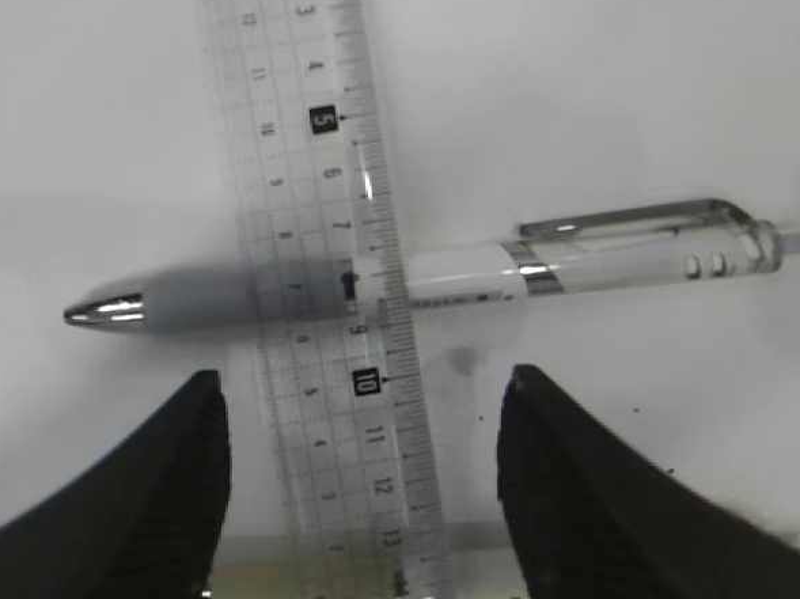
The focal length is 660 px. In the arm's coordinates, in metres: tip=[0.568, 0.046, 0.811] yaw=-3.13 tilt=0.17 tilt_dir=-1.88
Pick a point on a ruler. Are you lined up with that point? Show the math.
Ruler: pixel (285, 27)
Where the gripper would land: (358, 366)
Offset right in the image ≈ -0.012 m
Offset up in the image ≈ 0.063 m
Image right, in the arm's axes = (cos(yaw), sin(yaw)) = (cos(-3.13), sin(-3.13)) = (-1.000, -0.012)
Image up, in the arm's axes = (-sin(yaw), cos(yaw)) = (0.012, -1.000)
Move = offset right × image right + offset up × image up = -0.012 × (-1.000, -0.012) + 0.063 × (0.012, -1.000) = (0.013, -0.063) m
Goal = tip + move = (0.568, 0.046) + (0.013, -0.063) = (0.581, -0.017) m
Length of the move = √(0.013² + (-0.063)²) = 0.064 m
Lined up (within 0.02 m)? 0.064 ≥ 0.02, so no
